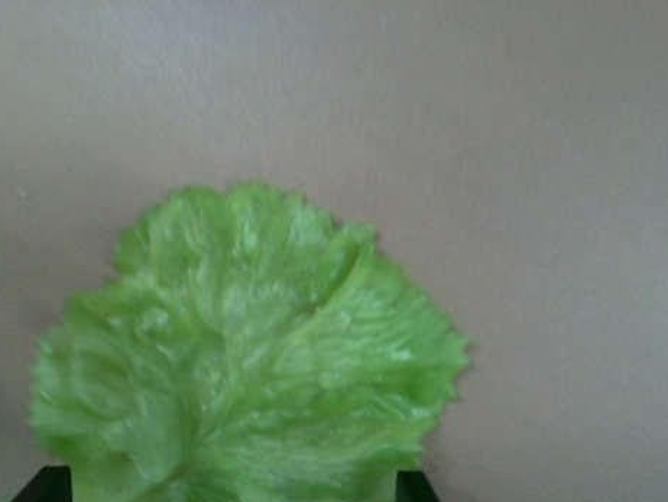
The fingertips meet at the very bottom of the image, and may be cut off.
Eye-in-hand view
- From the wrist camera view, how far is the lettuce from the fingertips?
- 2.5 cm
